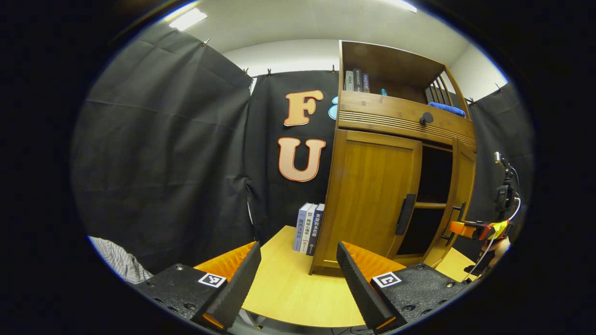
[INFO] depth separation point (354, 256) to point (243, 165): 950mm.
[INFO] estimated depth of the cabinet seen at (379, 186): 394mm.
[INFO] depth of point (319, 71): 996mm.
